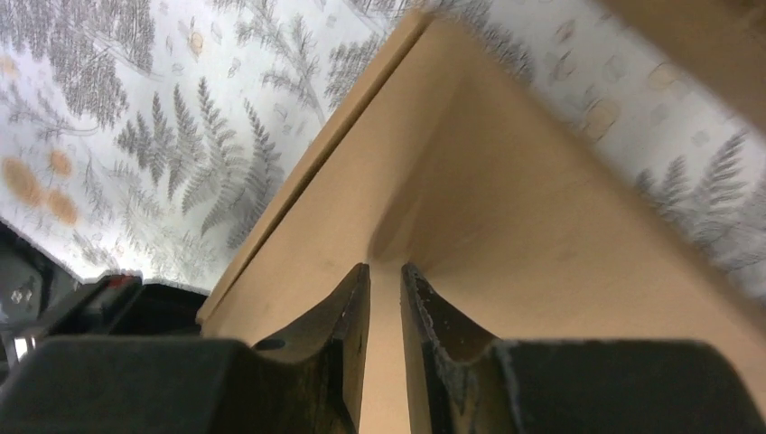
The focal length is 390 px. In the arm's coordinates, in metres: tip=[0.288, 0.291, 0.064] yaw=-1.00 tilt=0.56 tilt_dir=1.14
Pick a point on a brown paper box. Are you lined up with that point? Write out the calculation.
Brown paper box: at (458, 185)
Where the gripper would land: (400, 246)
Offset right in the picture ≈ 0.022 m
Offset up in the picture ≈ 0.026 m
Picture right, in the arm's axes = (cos(yaw), sin(yaw)) = (cos(-1.00), sin(-1.00)) = (0.540, -0.841)
Picture up, in the arm's axes = (-sin(yaw), cos(yaw)) = (0.841, 0.540)
Move = offset right × picture right + offset up × picture up = 0.022 × (0.540, -0.841) + 0.026 × (0.841, 0.540) = (0.034, -0.004) m
Goal = tip + move = (0.288, 0.291) + (0.034, -0.004) = (0.322, 0.287) m
Distance to move = √(0.034² + (-0.004)²) = 0.034 m
Lined up (within 0.02 m)? 0.034 ≥ 0.02, so no
